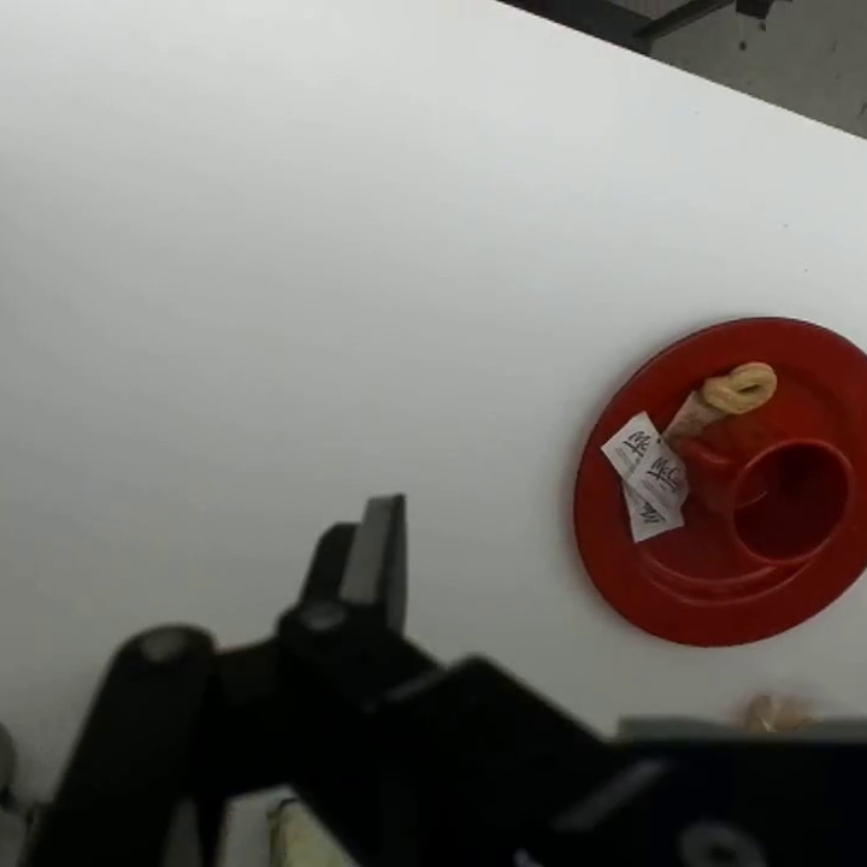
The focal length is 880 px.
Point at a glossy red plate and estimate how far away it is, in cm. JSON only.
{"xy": [717, 618], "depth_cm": 68.6}
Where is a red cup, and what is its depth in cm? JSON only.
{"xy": [792, 502], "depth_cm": 65.8}
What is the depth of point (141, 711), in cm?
9.4
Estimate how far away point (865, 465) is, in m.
0.659
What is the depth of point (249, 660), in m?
0.114
